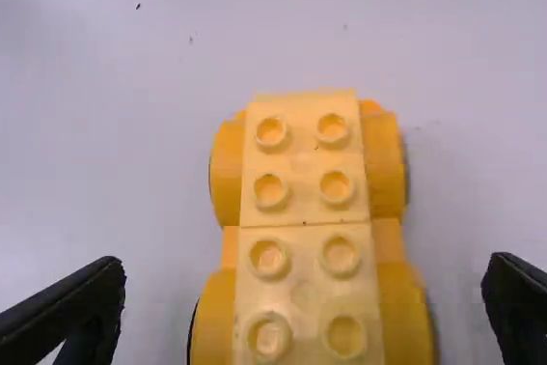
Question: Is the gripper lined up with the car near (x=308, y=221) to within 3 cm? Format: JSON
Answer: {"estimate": true}

